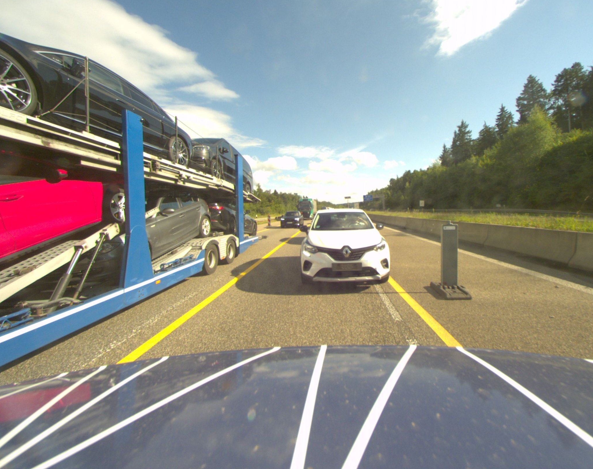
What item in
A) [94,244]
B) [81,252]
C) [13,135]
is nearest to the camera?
[13,135]

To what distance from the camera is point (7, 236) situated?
3.24m

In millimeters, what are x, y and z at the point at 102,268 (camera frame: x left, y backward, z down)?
(2967, -4518, 507)

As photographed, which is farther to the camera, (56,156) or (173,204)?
(173,204)

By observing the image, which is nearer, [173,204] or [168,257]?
[168,257]

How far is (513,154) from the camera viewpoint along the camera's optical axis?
33719 mm

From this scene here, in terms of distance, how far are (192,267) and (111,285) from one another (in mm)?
1695

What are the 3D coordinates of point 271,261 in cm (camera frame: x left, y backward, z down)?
(76, -901, 86)

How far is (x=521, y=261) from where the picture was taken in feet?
23.5

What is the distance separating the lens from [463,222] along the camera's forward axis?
439 inches

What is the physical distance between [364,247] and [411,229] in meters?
14.8

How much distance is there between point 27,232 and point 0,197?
0.44m

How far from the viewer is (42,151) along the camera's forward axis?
3.27 m

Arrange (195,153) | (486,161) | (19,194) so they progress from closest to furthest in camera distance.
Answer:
(19,194) < (195,153) < (486,161)

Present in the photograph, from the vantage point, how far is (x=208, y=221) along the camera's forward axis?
8062mm

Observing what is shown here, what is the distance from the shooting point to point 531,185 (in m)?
33.6

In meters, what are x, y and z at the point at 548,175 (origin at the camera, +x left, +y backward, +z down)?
(-33.79, -31.28, -7.84)

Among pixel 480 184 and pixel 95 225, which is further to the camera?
pixel 480 184

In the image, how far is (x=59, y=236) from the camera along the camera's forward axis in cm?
377

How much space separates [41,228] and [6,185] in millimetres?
566

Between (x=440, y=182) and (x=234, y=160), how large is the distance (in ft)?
205

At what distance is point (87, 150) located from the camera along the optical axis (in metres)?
3.74

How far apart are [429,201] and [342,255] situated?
7556 cm
